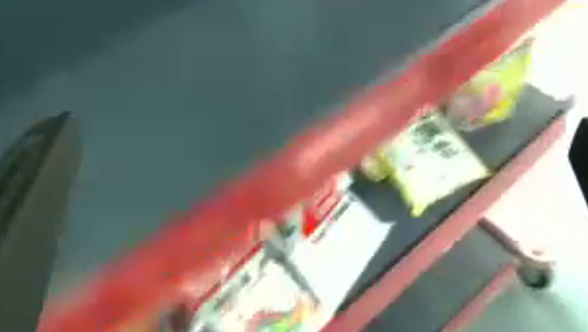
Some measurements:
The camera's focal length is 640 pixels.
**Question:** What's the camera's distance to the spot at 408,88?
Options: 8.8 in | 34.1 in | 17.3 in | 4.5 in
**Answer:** 17.3 in

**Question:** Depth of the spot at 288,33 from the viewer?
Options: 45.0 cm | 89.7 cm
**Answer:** 45.0 cm

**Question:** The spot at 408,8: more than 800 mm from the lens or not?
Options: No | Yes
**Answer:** No

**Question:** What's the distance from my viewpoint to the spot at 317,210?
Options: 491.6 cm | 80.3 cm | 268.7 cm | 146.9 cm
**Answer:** 80.3 cm

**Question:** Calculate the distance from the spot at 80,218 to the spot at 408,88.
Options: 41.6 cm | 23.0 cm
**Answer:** 23.0 cm

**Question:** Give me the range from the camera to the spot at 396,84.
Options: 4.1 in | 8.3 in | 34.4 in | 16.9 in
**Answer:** 16.9 in

